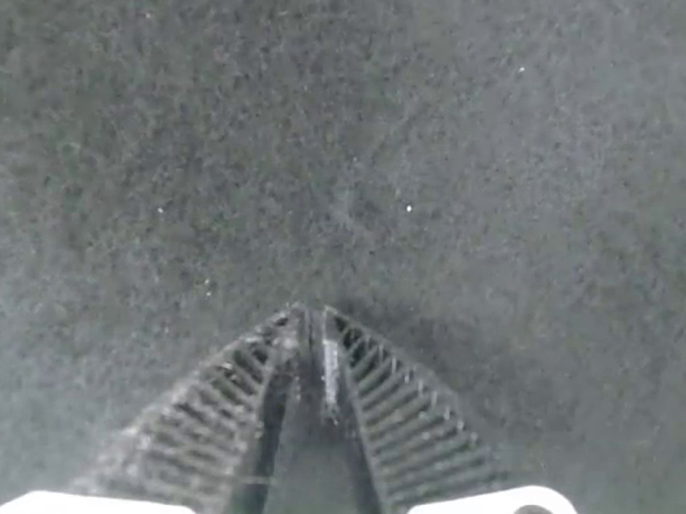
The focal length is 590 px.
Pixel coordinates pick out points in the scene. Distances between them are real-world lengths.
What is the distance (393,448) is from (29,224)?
0.302 feet

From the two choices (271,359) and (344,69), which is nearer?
(271,359)

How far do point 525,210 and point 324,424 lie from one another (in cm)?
7.0

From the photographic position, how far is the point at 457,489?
0.283 ft

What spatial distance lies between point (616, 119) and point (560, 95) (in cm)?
1.6

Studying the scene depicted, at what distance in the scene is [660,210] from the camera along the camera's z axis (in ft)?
0.49

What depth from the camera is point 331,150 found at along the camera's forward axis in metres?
0.14

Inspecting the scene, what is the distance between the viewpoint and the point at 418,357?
0.14m

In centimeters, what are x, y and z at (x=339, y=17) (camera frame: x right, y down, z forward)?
(-0.1, -5.7, 14.0)

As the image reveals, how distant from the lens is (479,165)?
5.61 inches

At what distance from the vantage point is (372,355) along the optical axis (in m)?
0.11

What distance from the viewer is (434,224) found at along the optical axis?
140 millimetres

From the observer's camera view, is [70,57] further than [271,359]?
Yes

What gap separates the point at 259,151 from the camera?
136mm

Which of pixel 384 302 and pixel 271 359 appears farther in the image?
pixel 384 302

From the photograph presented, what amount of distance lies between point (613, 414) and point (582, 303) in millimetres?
28

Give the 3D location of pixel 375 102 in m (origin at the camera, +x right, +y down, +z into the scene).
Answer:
(0.008, -0.037, 0.140)

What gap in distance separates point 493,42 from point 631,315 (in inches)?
2.96

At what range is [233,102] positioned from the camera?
13.6 centimetres

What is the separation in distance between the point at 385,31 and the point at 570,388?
0.10m

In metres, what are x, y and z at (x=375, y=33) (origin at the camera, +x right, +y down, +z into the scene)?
(0.008, -0.054, 0.141)
